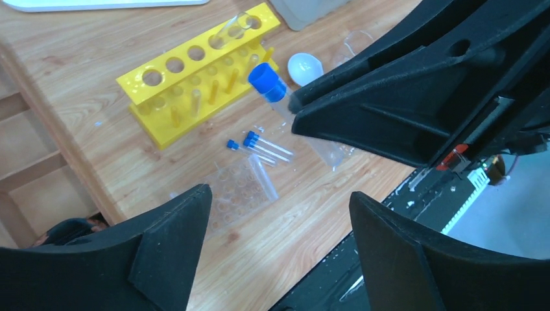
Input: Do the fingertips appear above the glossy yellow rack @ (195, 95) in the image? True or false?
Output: false
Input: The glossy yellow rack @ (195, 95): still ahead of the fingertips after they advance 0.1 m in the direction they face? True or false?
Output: true
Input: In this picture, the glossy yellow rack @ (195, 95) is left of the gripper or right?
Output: left
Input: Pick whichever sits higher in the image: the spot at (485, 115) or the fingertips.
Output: the spot at (485, 115)
